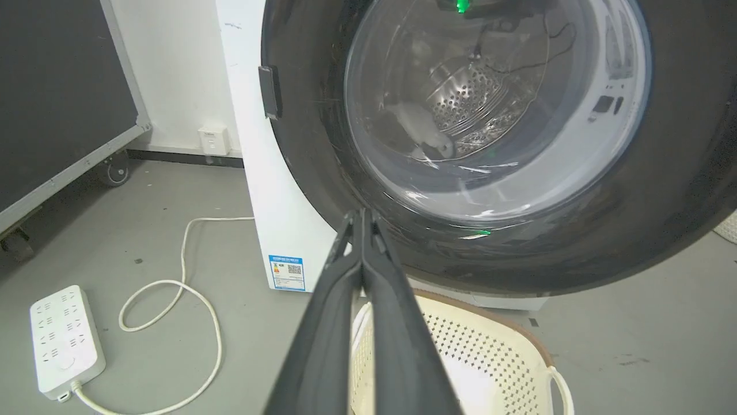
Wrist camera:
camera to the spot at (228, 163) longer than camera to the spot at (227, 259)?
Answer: Yep.
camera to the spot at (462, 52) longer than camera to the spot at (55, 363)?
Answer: Nope.
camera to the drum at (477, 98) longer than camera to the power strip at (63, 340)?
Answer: Nope.
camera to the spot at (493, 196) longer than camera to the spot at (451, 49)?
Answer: Yep.
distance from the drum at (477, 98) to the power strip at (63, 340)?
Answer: About 85.6cm.
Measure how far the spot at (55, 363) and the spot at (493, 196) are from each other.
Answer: About 82.2cm.
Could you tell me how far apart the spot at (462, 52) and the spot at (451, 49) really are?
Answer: About 1.5cm.
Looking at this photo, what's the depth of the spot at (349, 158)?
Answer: About 41.0cm.
